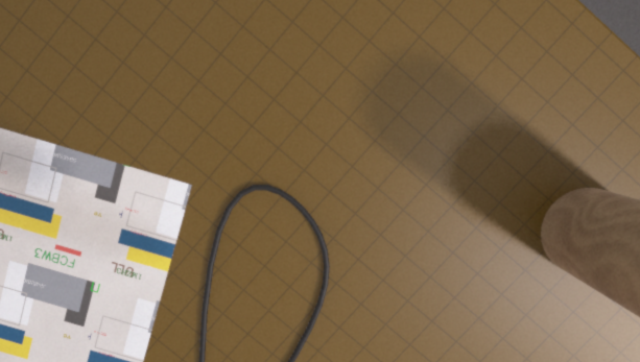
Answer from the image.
> What's the distance from my viewpoint to the surface at 217,182?
A: 17.9 cm
B: 25.8 cm
B
> Can you tell how far the surface at 167,252 is from the camera?
A: 51.6 cm
B: 26.2 cm
B
> How far apart are the surface at 488,15 and the surface at 217,182 in real space, point to point?
A: 31.9 cm
B: 4.3 cm
C: 8.4 cm
D: 16.3 cm
D
> How far back from the lens is the surface at 488,15?
A: 12.9 cm
B: 6.7 cm
C: 25.1 cm
C
> need distance the surface at 409,341 to the surface at 443,107
A: 25.8 cm
B: 12.9 cm
B
> Quick one: depth of the surface at 409,341?
A: 27.6 cm
B: 68.2 cm
C: 17.6 cm
D: 43.4 cm
A
> Check: the surface at 394,250 nearer than 10 cm to camera?
A: No
B: Yes
A
